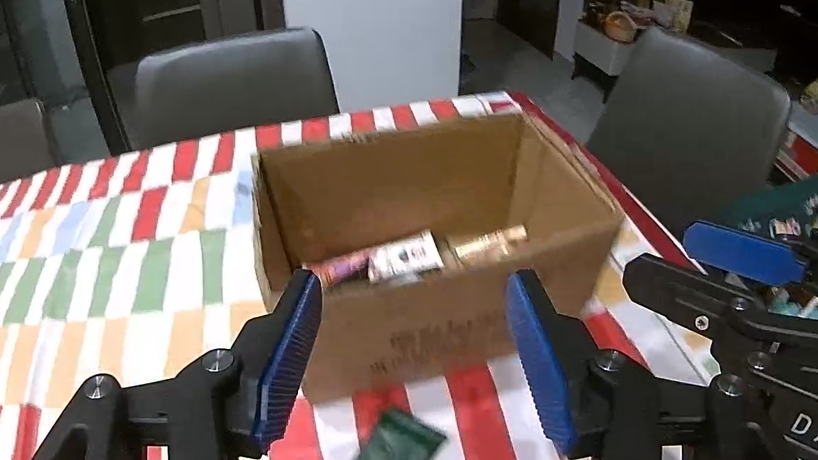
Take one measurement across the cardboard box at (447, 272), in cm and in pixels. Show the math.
Physical span ≈ 18.9 cm
Edges: (416, 129), (467, 364)
Apparent span = √((467 − 416)² + (364 − 129)²) = 240 px
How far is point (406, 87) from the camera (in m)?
1.52
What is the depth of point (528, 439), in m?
0.27
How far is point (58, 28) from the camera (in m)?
1.10
